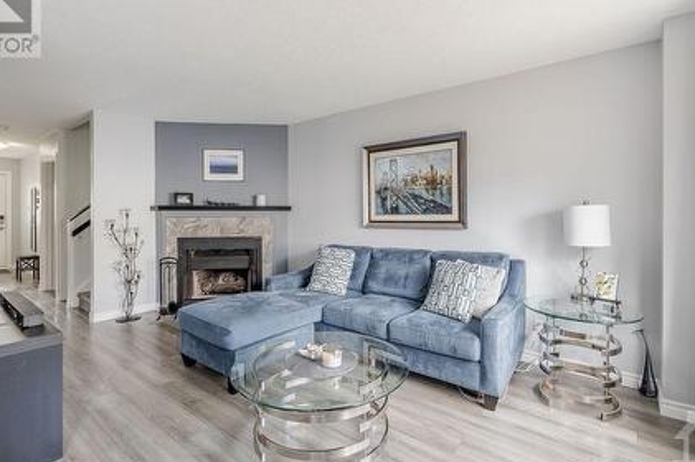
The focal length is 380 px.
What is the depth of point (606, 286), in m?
2.623
